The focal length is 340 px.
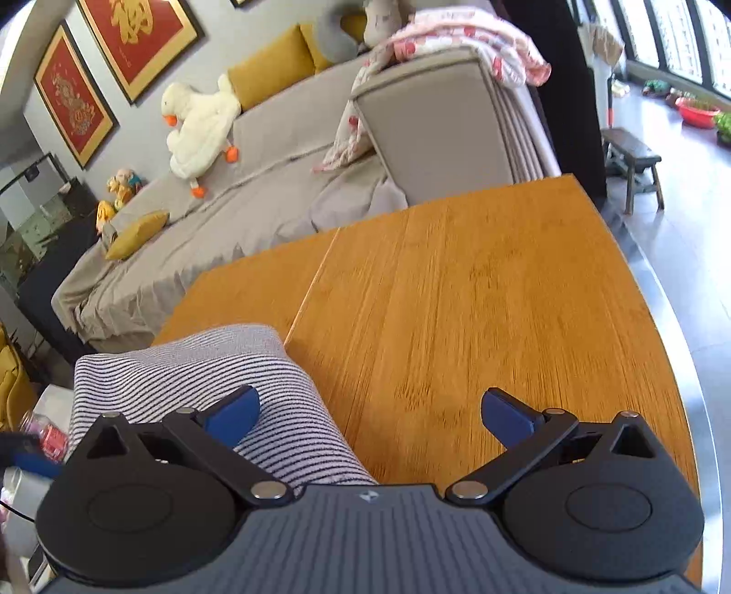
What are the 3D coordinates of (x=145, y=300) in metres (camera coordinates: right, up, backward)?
(-0.868, 0.037, -1.116)

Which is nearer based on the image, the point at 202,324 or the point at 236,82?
the point at 202,324

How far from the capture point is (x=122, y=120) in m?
1.46

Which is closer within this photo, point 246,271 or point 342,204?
point 246,271

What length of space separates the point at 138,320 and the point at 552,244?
60.65 inches

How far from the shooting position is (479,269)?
24.3 centimetres

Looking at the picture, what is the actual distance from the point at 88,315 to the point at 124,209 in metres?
0.74

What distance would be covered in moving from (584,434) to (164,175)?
1.94m

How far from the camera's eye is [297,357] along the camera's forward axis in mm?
257

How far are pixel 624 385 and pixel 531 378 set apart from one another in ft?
0.17

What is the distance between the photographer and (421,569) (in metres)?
0.04

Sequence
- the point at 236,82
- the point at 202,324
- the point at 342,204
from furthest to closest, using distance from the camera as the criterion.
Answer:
the point at 236,82
the point at 342,204
the point at 202,324

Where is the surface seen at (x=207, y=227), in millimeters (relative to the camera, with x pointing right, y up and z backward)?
(-553, 283, -1050)

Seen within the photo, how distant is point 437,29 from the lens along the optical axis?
1.613 feet

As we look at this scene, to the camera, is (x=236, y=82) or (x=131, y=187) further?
(x=131, y=187)

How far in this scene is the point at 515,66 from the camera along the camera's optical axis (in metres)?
0.53

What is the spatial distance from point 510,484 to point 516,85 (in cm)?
77.7

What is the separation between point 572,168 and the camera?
945 millimetres

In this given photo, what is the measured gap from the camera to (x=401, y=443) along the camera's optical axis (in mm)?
171

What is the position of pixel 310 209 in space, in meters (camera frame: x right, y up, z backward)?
(-0.130, 0.223, -0.723)

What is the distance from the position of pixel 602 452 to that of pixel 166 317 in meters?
1.37

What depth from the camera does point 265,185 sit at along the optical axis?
1.07m

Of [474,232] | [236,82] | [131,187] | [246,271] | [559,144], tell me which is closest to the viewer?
[474,232]
